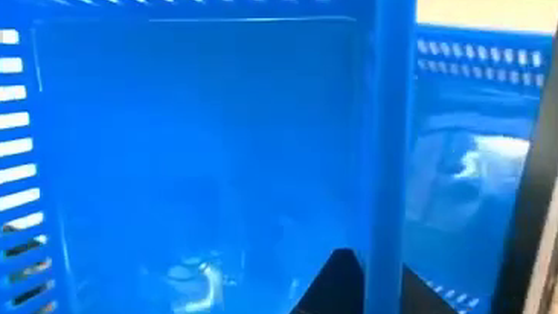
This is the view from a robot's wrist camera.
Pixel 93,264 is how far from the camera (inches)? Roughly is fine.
It's about 8 in away.
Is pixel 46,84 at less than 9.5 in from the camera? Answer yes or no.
Yes.
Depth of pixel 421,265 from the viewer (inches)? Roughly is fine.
It's 12 in away.
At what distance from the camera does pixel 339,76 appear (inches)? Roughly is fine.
Somewhere near 6 in.
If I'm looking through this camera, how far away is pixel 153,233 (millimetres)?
191 mm or so.
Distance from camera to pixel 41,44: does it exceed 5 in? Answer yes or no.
Yes.
